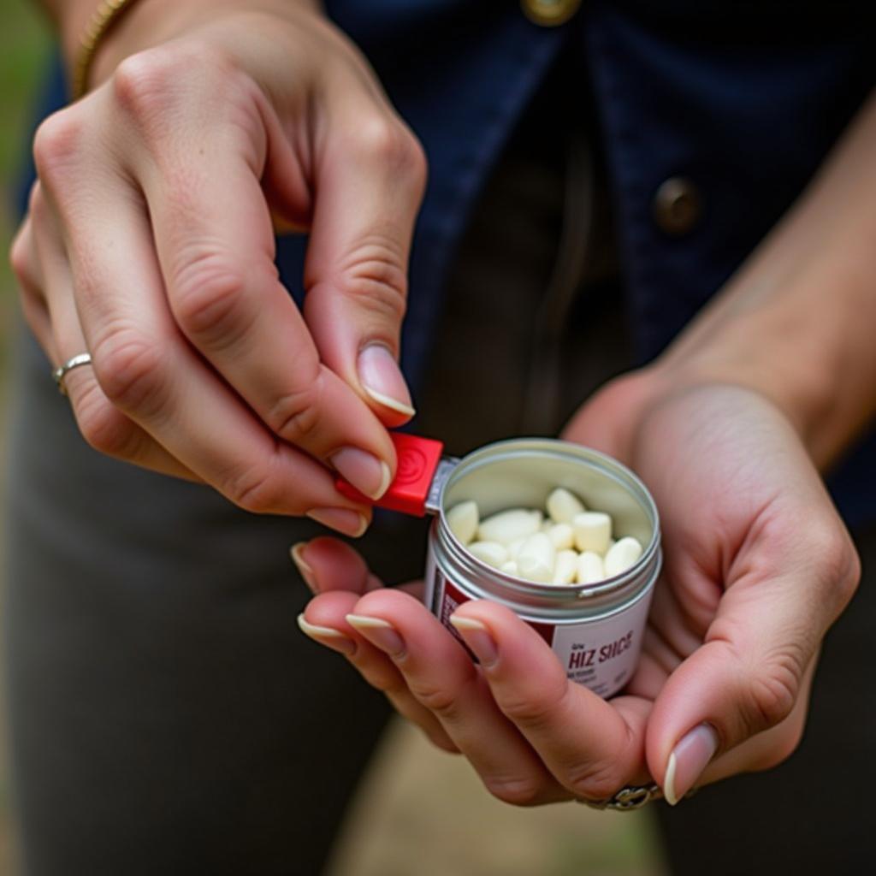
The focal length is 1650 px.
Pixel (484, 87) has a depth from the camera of 409 mm.
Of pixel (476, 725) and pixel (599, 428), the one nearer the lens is pixel (476, 725).
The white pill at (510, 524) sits 392 mm from the camera.
